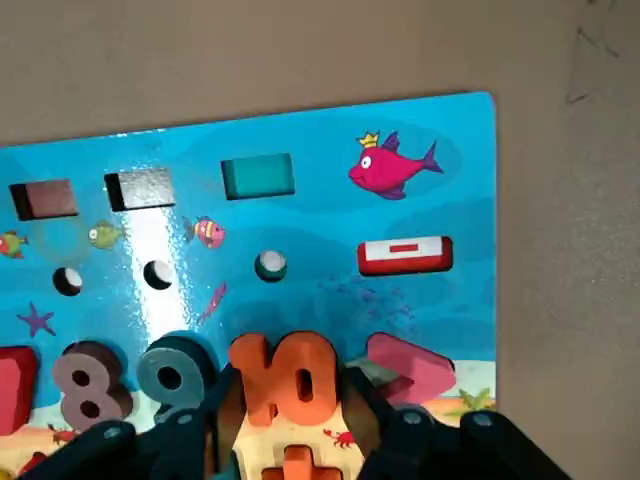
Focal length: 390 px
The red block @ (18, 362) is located 11.9 centimeters from the end effector's fingertips.
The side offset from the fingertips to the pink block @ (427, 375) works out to 4.9 centimeters to the right.
